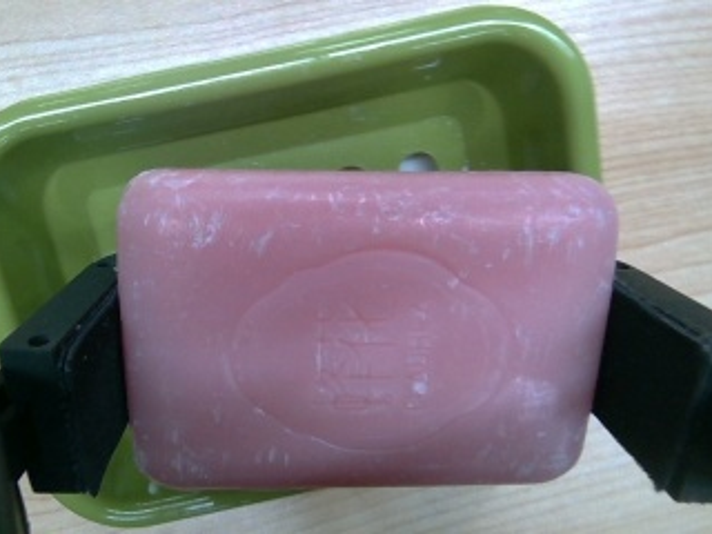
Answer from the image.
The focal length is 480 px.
In the image, to move the pink soap bar to the glossy green dish near x=457, y=85, is the direction down or up?
A: up
B: down
Answer: A
i need to know: does the glossy green dish near x=457, y=85 go farther from the camera or closer to the camera when it's moved to the pink soap bar?
A: closer
B: farther
Answer: A
If the gripper fingers can only open to 9.9 centimetres, is the pink soap bar narrow enough to fit between them?
A: Yes
B: No
Answer: A
